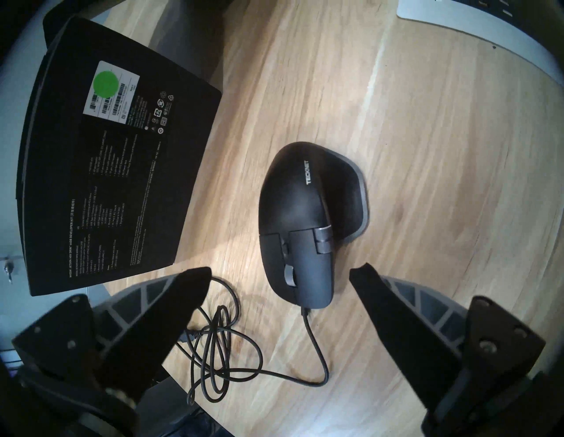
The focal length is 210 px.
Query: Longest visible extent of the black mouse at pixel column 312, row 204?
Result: 11.6 centimetres
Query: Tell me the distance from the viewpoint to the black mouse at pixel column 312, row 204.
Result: 12.9 centimetres
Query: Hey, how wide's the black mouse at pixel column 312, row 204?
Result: 7.1 centimetres
